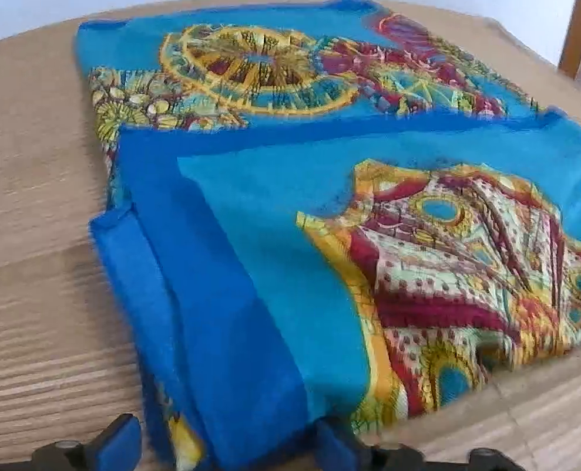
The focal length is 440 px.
Query: Check whether the distance from the camera to the surface at column 264, row 389 is below 9 centimeters.
[A] Yes
[B] No
Result: B
Query: Compare the depth of the surface at column 528, row 120 and the surface at column 77, row 453; which is closer to the camera?
[A] the surface at column 77, row 453
[B] the surface at column 528, row 120
Result: A
Query: Tell me how far into the scene the surface at column 580, row 141 sits, measured from the camera.
[A] 66.1 centimeters
[B] 33.2 centimeters
Result: B
